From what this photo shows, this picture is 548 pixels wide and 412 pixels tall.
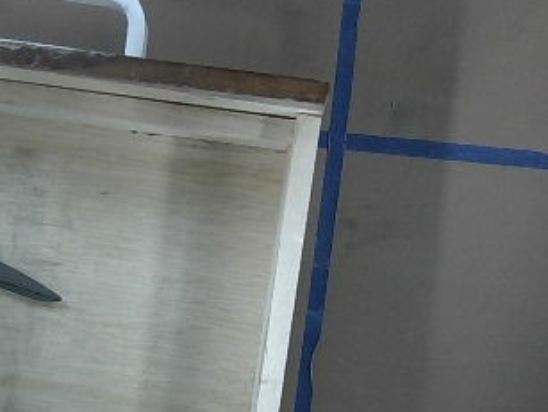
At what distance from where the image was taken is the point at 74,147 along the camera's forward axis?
379 mm

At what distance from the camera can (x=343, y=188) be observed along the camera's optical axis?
489mm

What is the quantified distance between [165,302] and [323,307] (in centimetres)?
14.3

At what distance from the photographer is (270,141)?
0.354 m

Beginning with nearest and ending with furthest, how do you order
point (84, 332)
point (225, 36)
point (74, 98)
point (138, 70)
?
point (138, 70) < point (74, 98) < point (84, 332) < point (225, 36)

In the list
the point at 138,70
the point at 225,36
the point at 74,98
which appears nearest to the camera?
the point at 138,70

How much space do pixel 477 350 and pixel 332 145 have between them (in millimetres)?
151

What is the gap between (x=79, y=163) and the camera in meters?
0.379

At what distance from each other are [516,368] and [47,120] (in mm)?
311

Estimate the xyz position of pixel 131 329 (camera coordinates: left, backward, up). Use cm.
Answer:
(6.6, -37.8, -5.7)

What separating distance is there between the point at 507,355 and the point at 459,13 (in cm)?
20.3

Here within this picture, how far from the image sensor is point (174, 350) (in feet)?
1.241

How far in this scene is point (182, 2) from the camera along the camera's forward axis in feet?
1.566

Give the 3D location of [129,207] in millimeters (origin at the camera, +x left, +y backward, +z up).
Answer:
(67, -379, -1)

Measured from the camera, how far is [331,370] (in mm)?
500

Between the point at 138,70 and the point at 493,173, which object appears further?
the point at 493,173

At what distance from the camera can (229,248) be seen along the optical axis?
14.94 inches

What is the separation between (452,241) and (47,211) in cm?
24.0

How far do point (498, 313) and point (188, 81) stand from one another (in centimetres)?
27.0

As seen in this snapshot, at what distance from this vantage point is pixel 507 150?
0.488 m

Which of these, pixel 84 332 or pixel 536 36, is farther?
pixel 536 36

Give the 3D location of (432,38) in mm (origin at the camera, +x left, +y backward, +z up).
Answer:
(-90, -481, 95)

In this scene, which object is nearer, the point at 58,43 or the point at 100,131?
the point at 100,131
